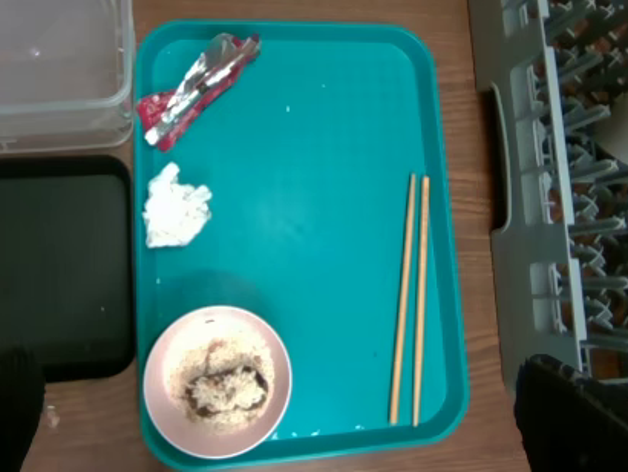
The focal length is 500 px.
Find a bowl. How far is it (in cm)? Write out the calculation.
Position in the image: (207, 324)
Edge pixels: (163, 436), (272, 328)
Size in pixels = sqrt((272 - 163)^2 + (436 - 328)^2) = 153 px
Physical size ≈ 12.1 cm
Distance from the camera = focal length * physical size / size in pixels = 500 * 12.1 / 153 = 39.5 cm
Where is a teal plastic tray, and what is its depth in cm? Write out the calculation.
Position in the image: (305, 147)
Edge pixels: (134, 249), (452, 227)
Size in pixels = sqrt((452 - 134)^2 + (249 - 227)^2) = 319 px
Physical size ≈ 30.6 cm
Distance from the camera = focal length * physical size / size in pixels = 500 * 30.6 / 319 = 48.0 cm
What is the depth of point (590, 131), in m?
0.510
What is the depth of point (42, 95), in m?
0.462
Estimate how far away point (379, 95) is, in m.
0.519
